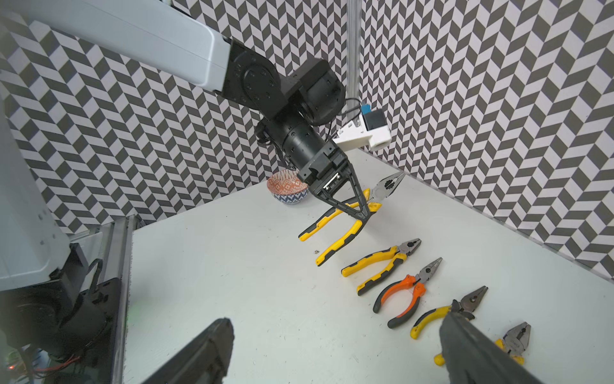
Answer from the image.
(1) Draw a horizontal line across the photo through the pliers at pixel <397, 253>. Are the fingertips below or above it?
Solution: below
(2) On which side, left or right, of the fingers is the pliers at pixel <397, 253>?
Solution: right
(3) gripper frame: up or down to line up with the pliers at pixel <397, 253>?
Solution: down
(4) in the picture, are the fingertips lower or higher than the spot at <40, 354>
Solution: higher
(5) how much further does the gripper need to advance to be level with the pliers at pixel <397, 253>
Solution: roughly 26.8 cm
